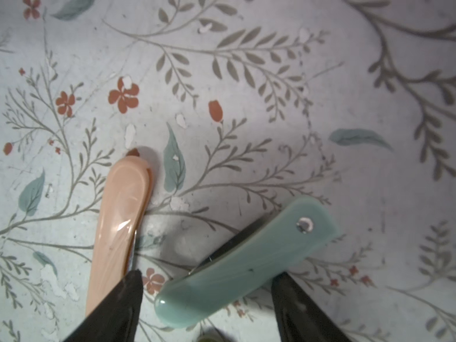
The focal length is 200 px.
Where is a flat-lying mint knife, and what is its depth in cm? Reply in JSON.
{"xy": [284, 236], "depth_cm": 8.7}
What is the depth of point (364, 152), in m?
0.085
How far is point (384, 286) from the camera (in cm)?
9.0
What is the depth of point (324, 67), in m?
0.084
